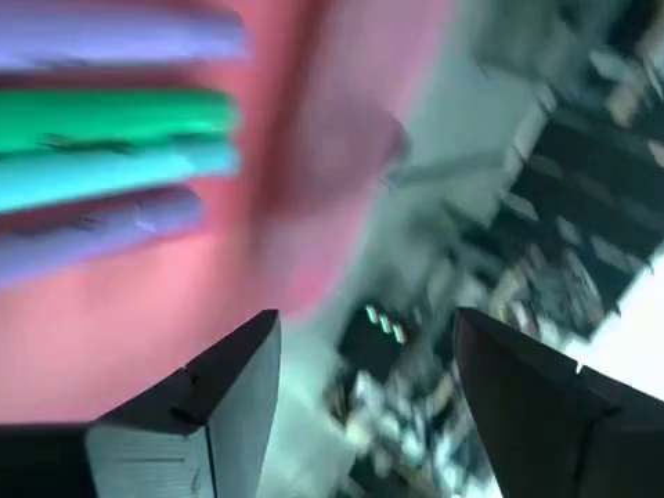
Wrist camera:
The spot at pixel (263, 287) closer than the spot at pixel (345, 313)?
yes
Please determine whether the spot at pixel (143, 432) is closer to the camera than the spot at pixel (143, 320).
yes
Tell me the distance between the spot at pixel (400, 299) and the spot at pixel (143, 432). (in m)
3.28 metres
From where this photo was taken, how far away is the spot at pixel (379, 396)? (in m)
3.33 metres
